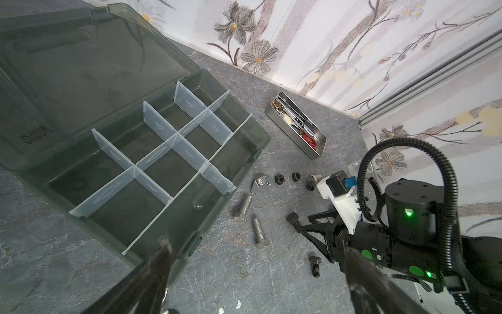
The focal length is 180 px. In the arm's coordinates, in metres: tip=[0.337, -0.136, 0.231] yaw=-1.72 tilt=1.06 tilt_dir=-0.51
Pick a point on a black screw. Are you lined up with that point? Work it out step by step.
Black screw: pixel (316, 261)
Spot straight below the gripper: (182, 256)
Error right in the image ≈ 0.274 m
Error up in the image ≈ -0.010 m
Image right, in the arm's axes = (cos(yaw), sin(yaw)) = (cos(-1.72), sin(-1.72)) = (-0.149, -0.989)
Image up, in the arm's axes = (-sin(yaw), cos(yaw)) = (0.989, -0.149)
Move = error right · image right + error up · image up = 0.274 · (-0.149, -0.989) + (-0.010) · (0.989, -0.149) = (-0.051, -0.269) m
Goal = tip + move = (0.337, -0.136) + (-0.051, -0.269) = (0.286, -0.405) m
Length of the move = √((-0.051)² + (-0.269)²) = 0.274 m
Lined up (within 0.02 m)? 0.274 ≥ 0.02, so no
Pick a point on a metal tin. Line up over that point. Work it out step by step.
Metal tin: pixel (312, 153)
Spot straight below the gripper: (182, 256)
Error right in the image ≈ 0.309 m
Error up in the image ≈ 0.234 m
Image right, in the arm's axes = (cos(yaw), sin(yaw)) = (cos(-1.72), sin(-1.72)) = (-0.149, -0.989)
Image up, in the arm's axes = (-sin(yaw), cos(yaw)) = (0.989, -0.149)
Move = error right · image right + error up · image up = 0.309 · (-0.149, -0.989) + 0.234 · (0.989, -0.149) = (0.185, -0.340) m
Goal = tip + move = (0.337, -0.136) + (0.185, -0.340) = (0.522, -0.476) m
Length of the move = √(0.185² + (-0.340)²) = 0.387 m
Lined up before moving (within 0.02 m)? 0.387 ≥ 0.02, so no
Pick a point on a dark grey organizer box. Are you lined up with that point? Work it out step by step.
Dark grey organizer box: pixel (136, 133)
Spot straight below the gripper: (182, 256)
Error right in the image ≈ -0.095 m
Error up in the image ≈ 0.168 m
Image right, in the arm's axes = (cos(yaw), sin(yaw)) = (cos(-1.72), sin(-1.72)) = (-0.149, -0.989)
Image up, in the arm's axes = (-sin(yaw), cos(yaw)) = (0.989, -0.149)
Move = error right · image right + error up · image up = -0.095 · (-0.149, -0.989) + 0.168 · (0.989, -0.149) = (0.180, 0.069) m
Goal = tip + move = (0.337, -0.136) + (0.180, 0.069) = (0.517, -0.067) m
Length of the move = √(0.180² + 0.069²) = 0.193 m
Lined up (within 0.02 m)? 0.193 ≥ 0.02, so no
